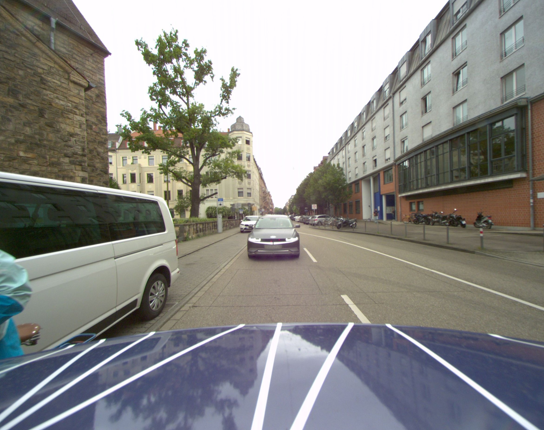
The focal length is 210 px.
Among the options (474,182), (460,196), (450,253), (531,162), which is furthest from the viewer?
(460,196)

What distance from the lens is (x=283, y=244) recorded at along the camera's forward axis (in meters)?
7.26

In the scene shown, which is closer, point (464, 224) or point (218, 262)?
point (218, 262)

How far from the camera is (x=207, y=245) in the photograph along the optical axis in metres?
12.4

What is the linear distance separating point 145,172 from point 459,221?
4986cm

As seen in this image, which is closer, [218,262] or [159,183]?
[218,262]

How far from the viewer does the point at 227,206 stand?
142 feet

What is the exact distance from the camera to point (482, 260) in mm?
7121

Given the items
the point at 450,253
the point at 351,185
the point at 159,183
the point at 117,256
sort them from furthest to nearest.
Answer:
the point at 159,183
the point at 351,185
the point at 450,253
the point at 117,256

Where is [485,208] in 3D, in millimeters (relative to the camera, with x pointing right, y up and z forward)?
(14687, 460, 13967)

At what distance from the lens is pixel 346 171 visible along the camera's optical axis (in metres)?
43.7

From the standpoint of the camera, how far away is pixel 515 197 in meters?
12.2

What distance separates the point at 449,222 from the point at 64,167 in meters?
23.6

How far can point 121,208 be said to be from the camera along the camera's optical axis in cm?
293

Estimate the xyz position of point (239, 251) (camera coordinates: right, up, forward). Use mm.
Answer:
(-1501, -1736, 10076)

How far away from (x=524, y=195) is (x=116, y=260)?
61.8 feet

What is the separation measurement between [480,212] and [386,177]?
564 inches

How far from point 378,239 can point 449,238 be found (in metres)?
3.70

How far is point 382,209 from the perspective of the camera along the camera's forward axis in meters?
29.8

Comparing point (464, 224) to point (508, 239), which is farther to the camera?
point (464, 224)

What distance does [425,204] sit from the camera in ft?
65.5

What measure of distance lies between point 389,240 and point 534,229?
7501 mm

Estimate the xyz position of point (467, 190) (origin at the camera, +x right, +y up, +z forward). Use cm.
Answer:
(1473, 180, 1537)
